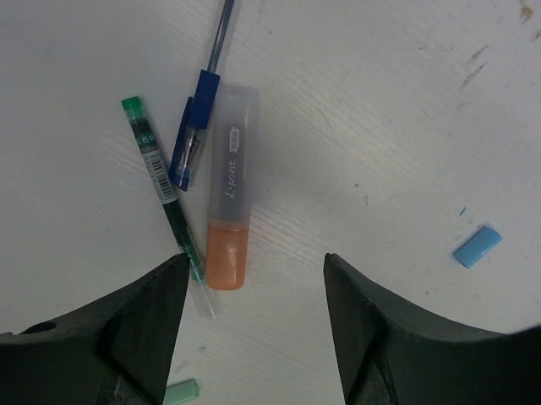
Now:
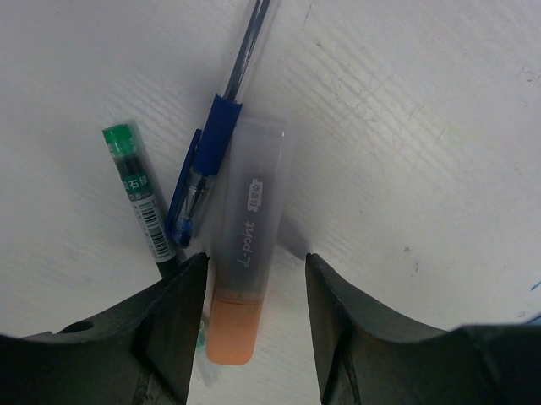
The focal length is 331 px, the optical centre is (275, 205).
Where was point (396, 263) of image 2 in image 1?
[350, 197]
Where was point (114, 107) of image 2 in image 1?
[129, 85]
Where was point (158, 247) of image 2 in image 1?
[164, 190]
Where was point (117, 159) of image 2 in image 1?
[131, 122]
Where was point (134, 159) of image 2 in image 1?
[144, 122]
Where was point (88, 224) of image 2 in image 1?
[109, 179]
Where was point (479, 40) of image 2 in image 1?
[379, 22]
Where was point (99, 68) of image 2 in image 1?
[118, 58]
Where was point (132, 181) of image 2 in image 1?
[143, 137]
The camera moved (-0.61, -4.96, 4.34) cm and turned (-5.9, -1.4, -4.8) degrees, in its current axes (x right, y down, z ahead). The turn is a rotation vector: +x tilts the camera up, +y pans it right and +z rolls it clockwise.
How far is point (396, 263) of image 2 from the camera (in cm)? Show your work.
Same point in image 1: (350, 197)
Lens distortion: small
With the camera's turn undone = (350, 197) rotated by (5.9, 1.4, 4.8) degrees = (361, 169)
Disparity in y = 169 - 263 = -94 px
Pixels from centre = 169 - 205 = -36 px
Depth = (focal length * move down - pixels from centre * move ahead) / disparity = (331 * (-4.96) - (-36) * 4.34) / (-94) = (-1641.76 - (-156.24)) / (-94) = -1485.52 / (-94) = 15.8 cm
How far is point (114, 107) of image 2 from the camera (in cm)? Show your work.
Same point in image 1: (129, 85)
Lens distortion: small
With the camera's turn undone = (129, 85) rotated by (5.9, 1.4, 4.8) degrees = (144, 34)
Disparity in y = 34 - 107 = -73 px
Pixels from centre = 34 - 205 = -171 px
Depth = (focal length * move down - pixels from centre * move ahead) / disparity = (331 * (-4.96) - (-171) * 4.34) / (-73) = (-1641.76 - (-742.14)) / (-73) = -899.62 / (-73) = 12.3 cm
